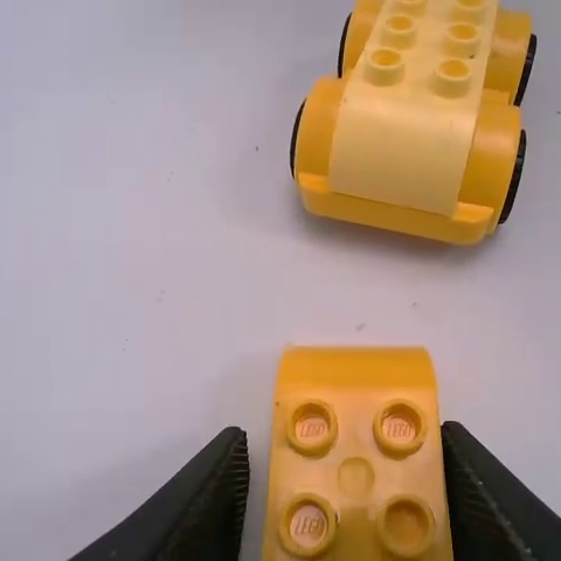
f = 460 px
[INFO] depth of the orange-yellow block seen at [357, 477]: 0.082 m
